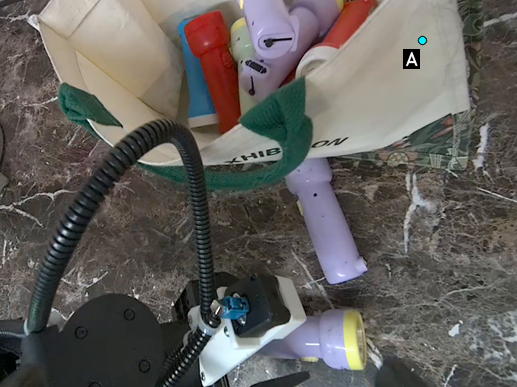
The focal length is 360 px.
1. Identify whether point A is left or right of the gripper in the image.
right
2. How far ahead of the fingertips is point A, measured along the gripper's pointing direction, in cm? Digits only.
12.4
